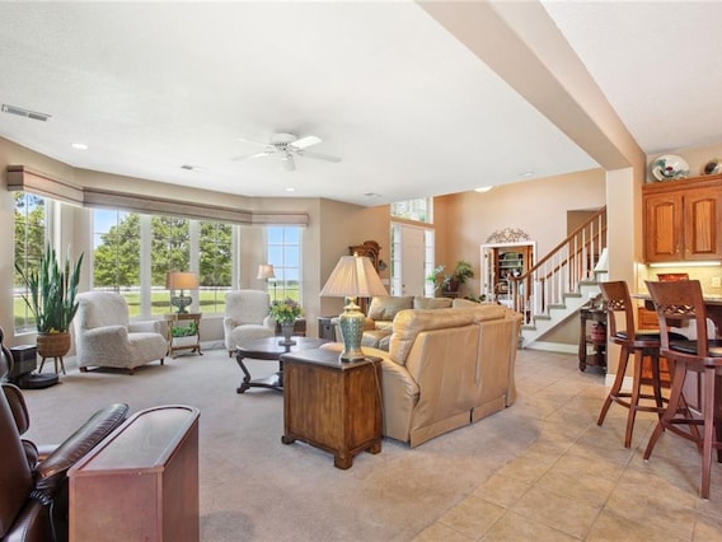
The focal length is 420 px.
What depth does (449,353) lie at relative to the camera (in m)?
2.99

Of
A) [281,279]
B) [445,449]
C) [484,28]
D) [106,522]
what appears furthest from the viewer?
[281,279]

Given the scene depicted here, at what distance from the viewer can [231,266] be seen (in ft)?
23.2

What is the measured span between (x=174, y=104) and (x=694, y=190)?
5.04 meters

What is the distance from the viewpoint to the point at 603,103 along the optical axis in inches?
130

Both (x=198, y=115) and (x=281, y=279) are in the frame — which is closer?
(x=198, y=115)

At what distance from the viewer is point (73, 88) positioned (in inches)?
119

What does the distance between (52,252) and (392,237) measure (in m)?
6.45

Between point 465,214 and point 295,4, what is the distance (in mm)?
8879

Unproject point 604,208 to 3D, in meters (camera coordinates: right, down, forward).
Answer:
(3.92, -1.02, 6.90)

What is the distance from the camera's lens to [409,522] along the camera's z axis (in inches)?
77.6

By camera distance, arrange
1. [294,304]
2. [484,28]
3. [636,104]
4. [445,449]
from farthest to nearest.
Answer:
1. [294,304]
2. [636,104]
3. [445,449]
4. [484,28]

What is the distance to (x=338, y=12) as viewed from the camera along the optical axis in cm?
220

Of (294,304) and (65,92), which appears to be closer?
(65,92)

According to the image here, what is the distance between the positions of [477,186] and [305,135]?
331cm

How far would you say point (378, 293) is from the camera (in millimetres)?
2828

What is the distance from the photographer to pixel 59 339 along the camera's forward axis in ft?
14.7

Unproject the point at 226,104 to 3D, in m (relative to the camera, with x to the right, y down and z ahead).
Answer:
(-1.10, -1.35, 3.35)

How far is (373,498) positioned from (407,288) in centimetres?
772

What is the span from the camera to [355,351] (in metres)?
2.77

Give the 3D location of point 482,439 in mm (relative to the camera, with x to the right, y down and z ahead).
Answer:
(860, 1199, 3000)

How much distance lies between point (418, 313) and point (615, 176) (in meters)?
3.00

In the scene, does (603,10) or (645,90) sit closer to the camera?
(603,10)
